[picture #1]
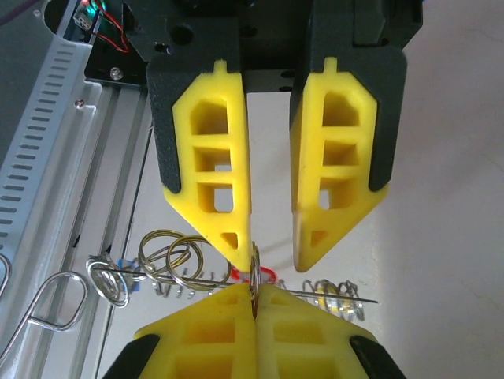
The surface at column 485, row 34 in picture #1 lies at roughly 44.1cm from the camera.
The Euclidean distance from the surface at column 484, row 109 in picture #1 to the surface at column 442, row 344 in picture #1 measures 29.3cm.
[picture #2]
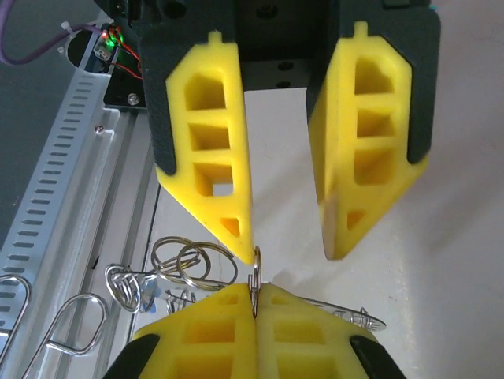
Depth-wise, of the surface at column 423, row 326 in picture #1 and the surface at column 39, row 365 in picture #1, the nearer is the surface at column 39, row 365 in picture #1.
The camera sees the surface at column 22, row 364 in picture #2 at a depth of 24.2cm.
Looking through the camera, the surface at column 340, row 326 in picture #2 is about 6.7cm away.
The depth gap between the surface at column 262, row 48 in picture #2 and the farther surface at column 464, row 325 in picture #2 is 15.8cm.
